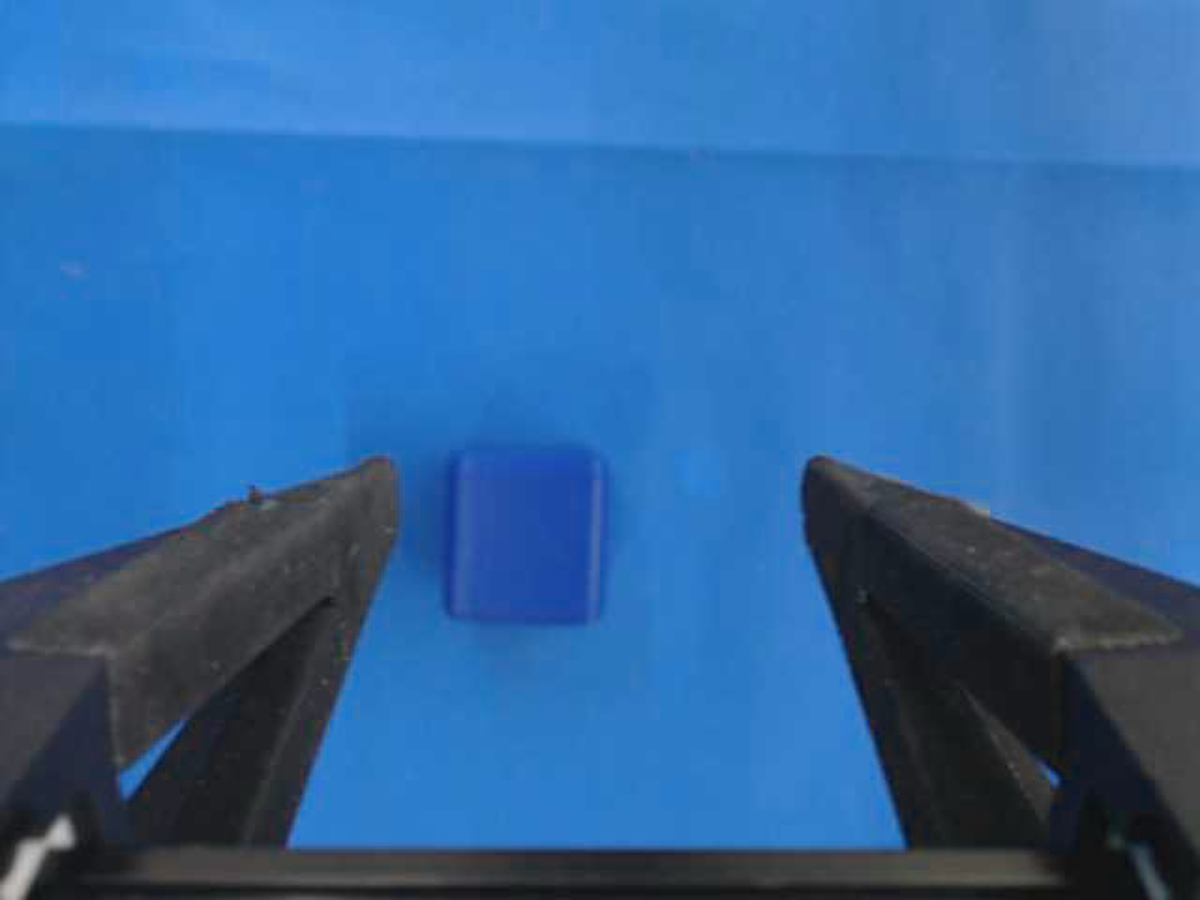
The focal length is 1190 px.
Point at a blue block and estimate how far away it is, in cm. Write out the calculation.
Pixel: (527, 535)
Edge pixels: (522, 622), (528, 444)
Apparent size = √((528 - 522)² + (622 - 444)²) = 178 px
Actual size ≈ 4.4 cm
Distance = focal length · actual size / apparent size = 1190 · 4.4 / 178 = 29.4 cm
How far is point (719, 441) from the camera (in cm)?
32.6
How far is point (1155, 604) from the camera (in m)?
0.100
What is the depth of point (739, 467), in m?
0.326
